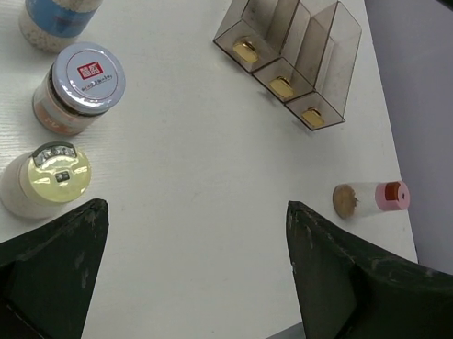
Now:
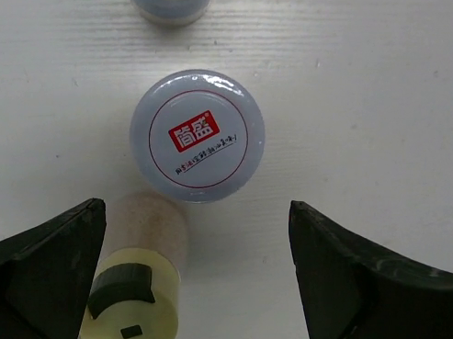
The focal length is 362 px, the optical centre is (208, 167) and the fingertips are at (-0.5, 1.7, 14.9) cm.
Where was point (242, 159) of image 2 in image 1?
[114, 89]
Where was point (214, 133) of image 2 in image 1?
[100, 72]
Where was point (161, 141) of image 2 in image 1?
[73, 73]
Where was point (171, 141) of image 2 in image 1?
[78, 73]
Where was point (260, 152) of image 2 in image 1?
[124, 86]
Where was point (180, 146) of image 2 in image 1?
[83, 76]
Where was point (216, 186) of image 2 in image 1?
[103, 100]
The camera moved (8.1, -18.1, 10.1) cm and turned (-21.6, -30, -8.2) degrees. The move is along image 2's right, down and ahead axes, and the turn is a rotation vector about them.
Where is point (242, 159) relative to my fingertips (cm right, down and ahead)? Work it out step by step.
Match in image 1: (114, 89)
Lens distortion: small
Corrected for the turn = (114, 89) rotated by (21.6, 30, 8.2) degrees = (337, -81)
Shift in y = -81 - 159 = -240 px
Pixels from centre = -81 - 167 = -248 px
Depth = (focal length * move down - pixels from centre * move ahead) / shift = (362 * (-18.1) - (-248) * 10.1) / (-240) = (-6552.2 - (-2504.8)) / (-240) = -4047.4 / (-240) = 16.9 cm
Right of the camera = (x - centre x) * depth / focal length = (242 - 208) * 16.9 / 362 = 1.6 cm
Down from the camera = (y - centre y) * depth / focal length = (159 - 167) * 16.9 / 362 = -0.4 cm
From the fingertips = (right, down, depth) - fingertips = (1.6, -0.4, 16.9) - (-0.5, 1.7, 14.9) = (2.1, -2.1, 2.0) cm
If I closed now, would that point be between the fingertips? no
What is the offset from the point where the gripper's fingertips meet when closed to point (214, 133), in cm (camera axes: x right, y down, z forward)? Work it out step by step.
Match in image 1: (100, 72)
Lens distortion: small
Corrected for the turn = (100, 72) rotated by (21.6, 30, 8.2) degrees = (323, -103)
Shift in y = -103 - 133 = -236 px
Pixels from centre = -103 - 167 = -270 px
Depth = (focal length * move down - pixels from centre * move ahead) / shift = (362 * (-18.1) - (-270) * 10.1) / (-236) = (-6552.2 - (-2727)) / (-236) = -3825.2 / (-236) = 16.2 cm
Right of the camera = (x - centre x) * depth / focal length = (214 - 208) * 16.2 / 362 = 0.3 cm
Down from the camera = (y - centre y) * depth / focal length = (133 - 167) * 16.2 / 362 = -1.5 cm
From the fingertips = (right, down, depth) - fingertips = (0.3, -1.5, 16.2) - (-0.5, 1.7, 14.9) = (0.8, -3.2, 1.3) cm
If I closed now, would that point be between the fingertips? no
